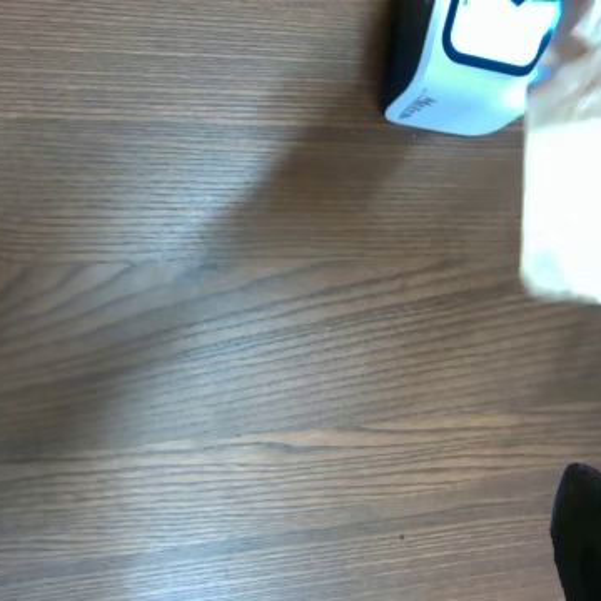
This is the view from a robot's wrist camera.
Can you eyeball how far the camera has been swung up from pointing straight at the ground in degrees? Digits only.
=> 18
